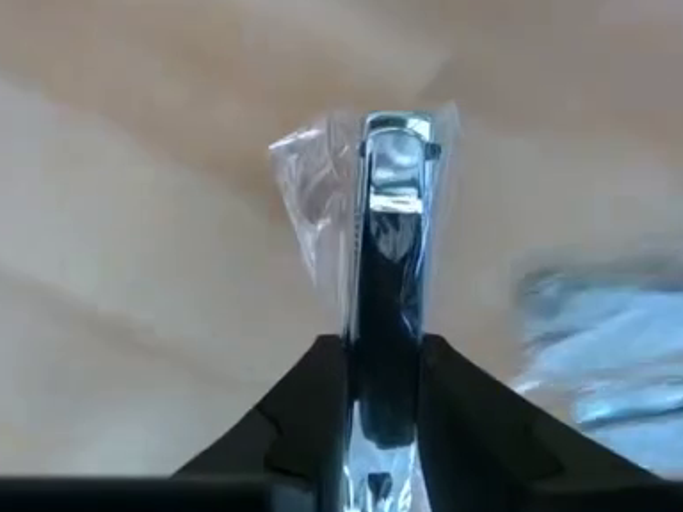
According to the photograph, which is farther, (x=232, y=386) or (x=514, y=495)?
(x=232, y=386)

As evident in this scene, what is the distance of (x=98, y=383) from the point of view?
143mm

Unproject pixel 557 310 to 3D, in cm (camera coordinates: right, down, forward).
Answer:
(4.9, 1.3, 13.4)

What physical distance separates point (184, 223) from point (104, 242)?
0.064 ft

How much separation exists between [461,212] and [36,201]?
9.5 cm

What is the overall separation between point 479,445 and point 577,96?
81 millimetres

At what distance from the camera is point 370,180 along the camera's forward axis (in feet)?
0.309

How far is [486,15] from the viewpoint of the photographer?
0.115 m

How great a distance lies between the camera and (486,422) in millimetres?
72

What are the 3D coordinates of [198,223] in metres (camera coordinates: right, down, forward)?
(-0.032, -0.007, 0.129)

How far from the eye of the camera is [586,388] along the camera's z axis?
139mm

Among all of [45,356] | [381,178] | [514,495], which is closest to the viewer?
[514,495]

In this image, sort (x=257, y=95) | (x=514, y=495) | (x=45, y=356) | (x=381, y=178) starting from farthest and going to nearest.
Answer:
(x=45, y=356), (x=257, y=95), (x=381, y=178), (x=514, y=495)

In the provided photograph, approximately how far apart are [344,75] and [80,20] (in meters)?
0.054

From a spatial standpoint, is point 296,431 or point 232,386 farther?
point 232,386

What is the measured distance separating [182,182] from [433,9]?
6.3 centimetres

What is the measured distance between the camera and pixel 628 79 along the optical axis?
0.118 meters

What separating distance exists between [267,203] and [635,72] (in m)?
0.081

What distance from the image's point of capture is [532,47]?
0.117m

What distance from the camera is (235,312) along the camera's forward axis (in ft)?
0.447

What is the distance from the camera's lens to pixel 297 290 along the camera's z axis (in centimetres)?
13.4

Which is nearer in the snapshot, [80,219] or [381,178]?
[381,178]

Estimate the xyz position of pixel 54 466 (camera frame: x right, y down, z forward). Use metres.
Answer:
(-0.077, 0.057, 0.152)
